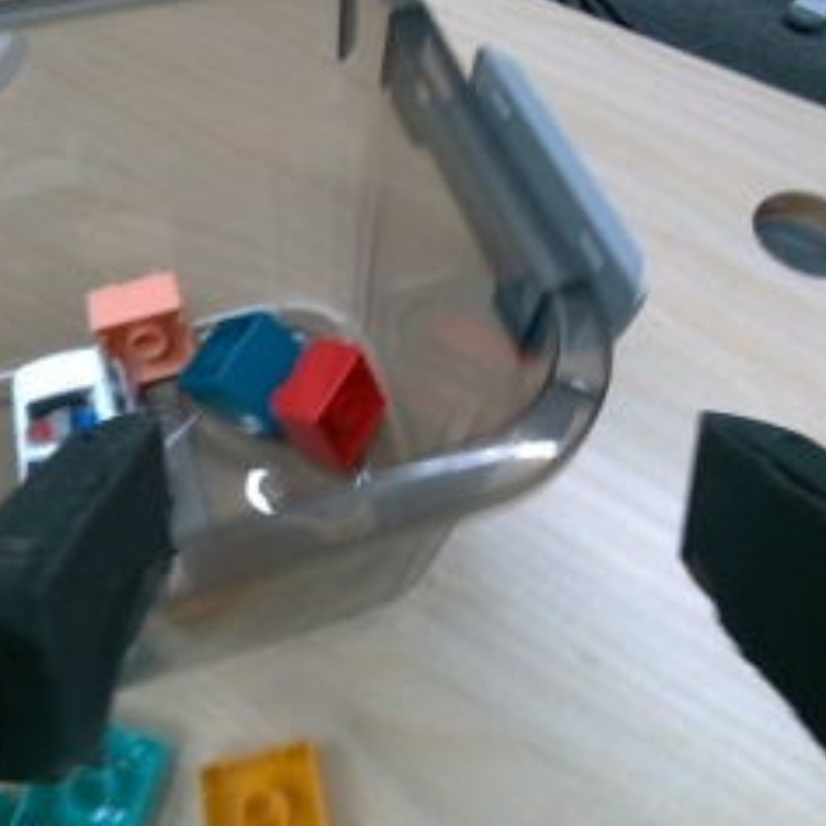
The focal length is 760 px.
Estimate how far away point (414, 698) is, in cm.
23.4
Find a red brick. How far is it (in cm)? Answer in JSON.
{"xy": [330, 400], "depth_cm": 24.8}
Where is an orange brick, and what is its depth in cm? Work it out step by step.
Position in the image: (264, 789)
Edges: (201, 784), (320, 784)
Size in pixels = 320 − 201 = 119 px
Real size ≈ 3.2 cm
Depth = focal length × real size / size in pixels = 760 × 3.2 / 119 = 20.4 cm
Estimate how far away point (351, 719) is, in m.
0.231
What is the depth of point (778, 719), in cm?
23.1
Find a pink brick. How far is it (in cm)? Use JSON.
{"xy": [141, 320], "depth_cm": 26.6}
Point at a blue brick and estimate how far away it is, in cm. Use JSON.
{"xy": [239, 365], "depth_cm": 25.3}
